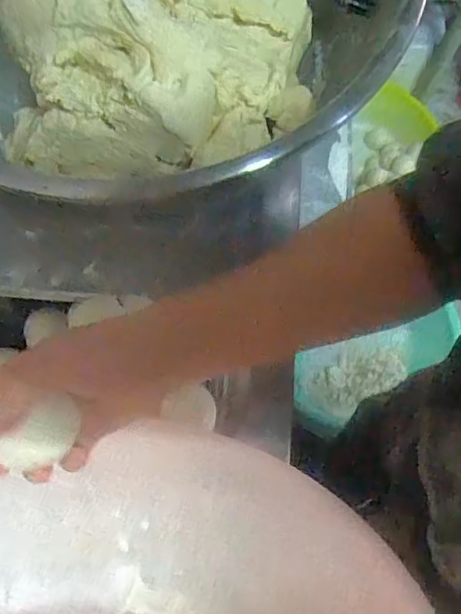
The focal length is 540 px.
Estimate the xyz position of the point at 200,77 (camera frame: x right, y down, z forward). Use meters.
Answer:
(-0.030, -0.230, 0.543)

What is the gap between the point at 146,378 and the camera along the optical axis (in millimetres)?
576

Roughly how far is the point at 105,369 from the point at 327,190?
102.0 centimetres

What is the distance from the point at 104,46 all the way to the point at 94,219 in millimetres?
171

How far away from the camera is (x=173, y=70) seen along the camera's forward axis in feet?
1.75

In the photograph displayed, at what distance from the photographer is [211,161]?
1.839 feet

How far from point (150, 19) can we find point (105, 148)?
13.1 centimetres

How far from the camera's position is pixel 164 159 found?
1.873 feet

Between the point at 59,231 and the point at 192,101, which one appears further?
the point at 59,231

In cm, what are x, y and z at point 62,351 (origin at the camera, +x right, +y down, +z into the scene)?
(-18.3, 4.8, 58.9)

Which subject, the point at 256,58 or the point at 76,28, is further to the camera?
the point at 256,58

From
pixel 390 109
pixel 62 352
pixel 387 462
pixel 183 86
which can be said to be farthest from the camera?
pixel 390 109

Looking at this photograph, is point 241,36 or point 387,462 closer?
point 387,462

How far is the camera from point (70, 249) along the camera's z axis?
0.60m

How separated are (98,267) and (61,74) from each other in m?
0.20

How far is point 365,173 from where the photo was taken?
1624 millimetres

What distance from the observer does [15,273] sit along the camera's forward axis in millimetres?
606

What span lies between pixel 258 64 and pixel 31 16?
9.16 inches

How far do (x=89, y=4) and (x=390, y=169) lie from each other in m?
1.29

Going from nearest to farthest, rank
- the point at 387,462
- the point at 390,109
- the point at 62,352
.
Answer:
the point at 387,462 → the point at 62,352 → the point at 390,109

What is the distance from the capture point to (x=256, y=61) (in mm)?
596

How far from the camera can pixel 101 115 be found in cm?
55.2

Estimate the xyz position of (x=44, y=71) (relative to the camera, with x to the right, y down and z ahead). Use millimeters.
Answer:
(-188, -239, 551)
